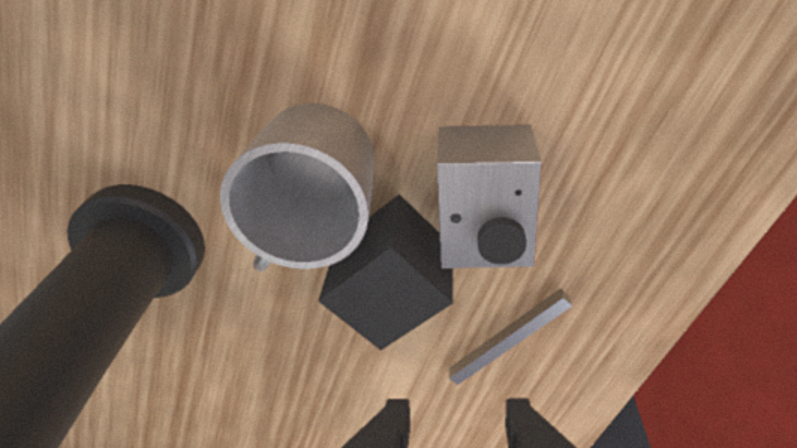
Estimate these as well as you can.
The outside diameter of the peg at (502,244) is 30 millimeters.
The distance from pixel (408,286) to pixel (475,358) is 142 millimeters.
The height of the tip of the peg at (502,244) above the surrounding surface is 8 millimeters.
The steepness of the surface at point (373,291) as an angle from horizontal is 0 deg.
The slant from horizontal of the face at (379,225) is 90 deg.
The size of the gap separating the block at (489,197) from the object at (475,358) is 70 millimeters.
